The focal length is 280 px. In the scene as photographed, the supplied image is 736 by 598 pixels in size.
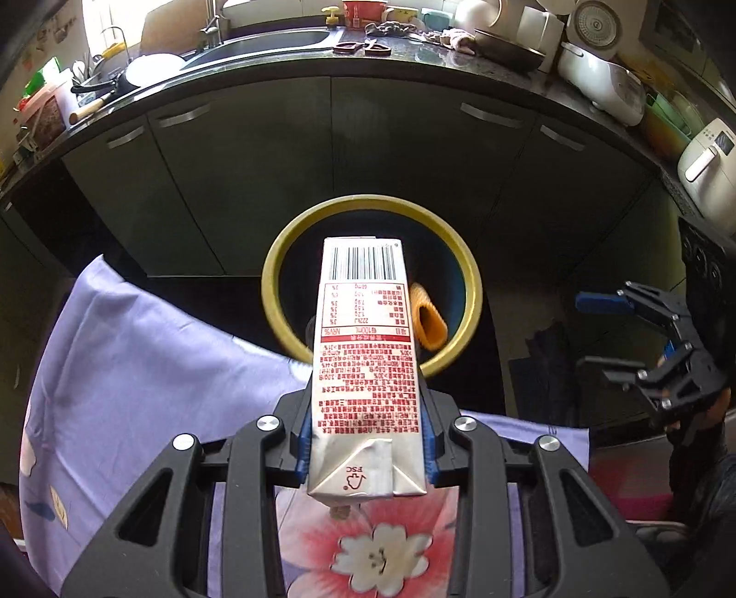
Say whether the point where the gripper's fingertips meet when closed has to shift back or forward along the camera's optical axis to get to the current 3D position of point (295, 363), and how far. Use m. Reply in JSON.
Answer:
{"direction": "forward", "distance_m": 0.082}

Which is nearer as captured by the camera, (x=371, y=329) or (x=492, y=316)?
(x=371, y=329)

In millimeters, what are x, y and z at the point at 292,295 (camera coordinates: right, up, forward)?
(-81, 7, 305)

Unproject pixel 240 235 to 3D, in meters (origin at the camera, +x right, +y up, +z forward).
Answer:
(-0.361, 0.192, 0.749)

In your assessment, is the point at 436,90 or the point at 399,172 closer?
the point at 436,90

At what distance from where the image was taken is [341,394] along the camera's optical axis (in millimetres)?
88

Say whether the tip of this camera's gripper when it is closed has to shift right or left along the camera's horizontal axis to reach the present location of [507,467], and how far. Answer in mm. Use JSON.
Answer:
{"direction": "right", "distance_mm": 41}

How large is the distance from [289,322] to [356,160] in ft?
1.356

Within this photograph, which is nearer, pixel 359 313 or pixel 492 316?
pixel 359 313

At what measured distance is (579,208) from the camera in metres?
0.597

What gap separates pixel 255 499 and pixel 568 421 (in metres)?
1.175

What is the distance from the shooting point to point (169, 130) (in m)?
0.410

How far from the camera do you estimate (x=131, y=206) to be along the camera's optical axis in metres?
0.583

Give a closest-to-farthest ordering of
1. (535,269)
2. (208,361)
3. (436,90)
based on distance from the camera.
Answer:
1. (208,361)
2. (436,90)
3. (535,269)

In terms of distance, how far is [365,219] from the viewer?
353 millimetres

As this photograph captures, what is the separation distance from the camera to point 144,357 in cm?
18.4

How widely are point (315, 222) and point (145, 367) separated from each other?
0.797 feet

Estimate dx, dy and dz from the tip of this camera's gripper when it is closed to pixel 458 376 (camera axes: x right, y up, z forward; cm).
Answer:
(31.2, -21.7, 75.7)

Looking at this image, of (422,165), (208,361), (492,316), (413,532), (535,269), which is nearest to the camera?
(413,532)

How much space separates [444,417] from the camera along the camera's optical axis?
0.085m

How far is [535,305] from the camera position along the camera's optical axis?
1031mm

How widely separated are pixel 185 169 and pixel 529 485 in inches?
29.51

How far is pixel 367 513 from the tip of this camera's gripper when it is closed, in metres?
0.107

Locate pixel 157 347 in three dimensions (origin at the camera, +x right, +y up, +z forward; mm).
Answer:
(-174, -39, 189)

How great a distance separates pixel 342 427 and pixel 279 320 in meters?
0.190

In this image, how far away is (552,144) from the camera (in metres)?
0.442

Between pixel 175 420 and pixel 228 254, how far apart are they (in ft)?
2.540
